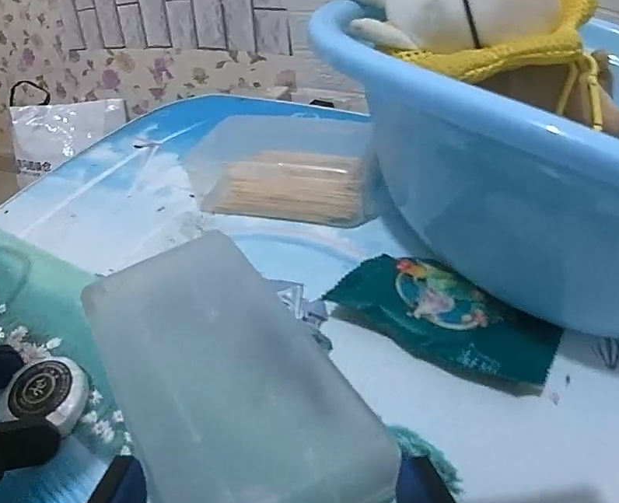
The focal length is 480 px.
Q: How distant is point (x=45, y=109) from point (x=90, y=463), in m?
A: 1.218m.
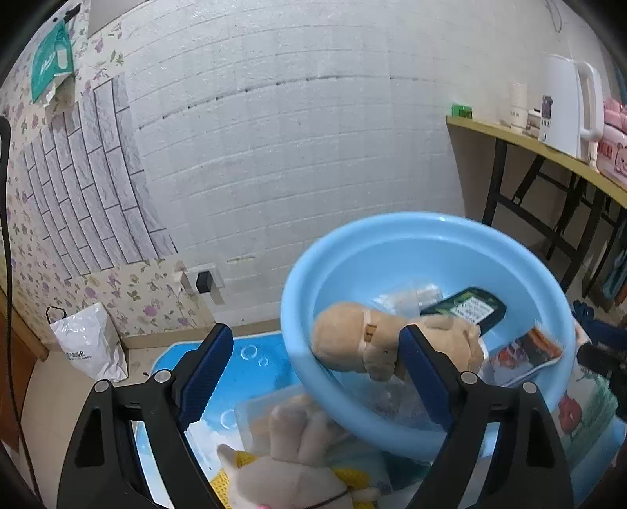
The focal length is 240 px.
Q: How distant is point (x=227, y=121) from point (x=383, y=153), in m?
A: 0.429m.
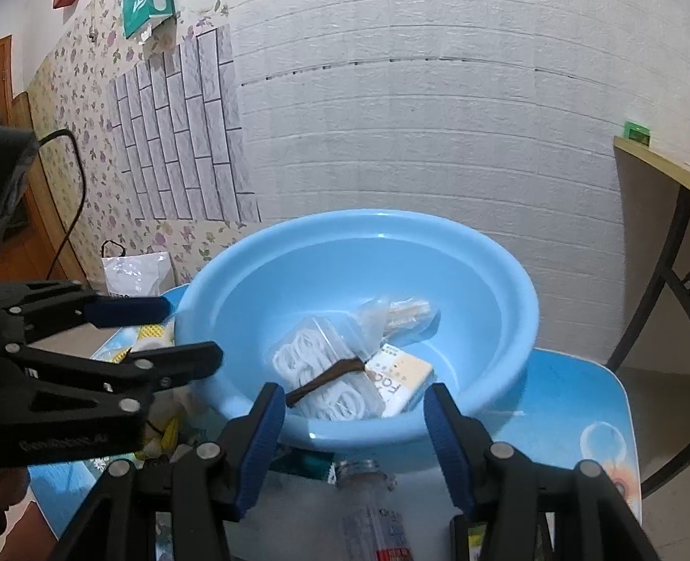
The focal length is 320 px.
Q: How distant is point (x=602, y=214) from point (x=99, y=161), in m?
A: 1.735m.
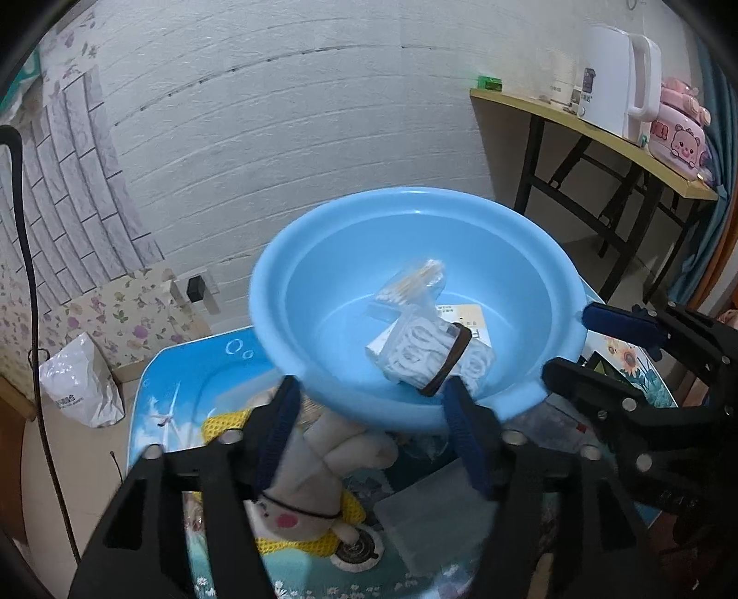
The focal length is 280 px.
Q: How distant is point (x=198, y=267) from point (x=210, y=376), in m?
A: 0.562m.
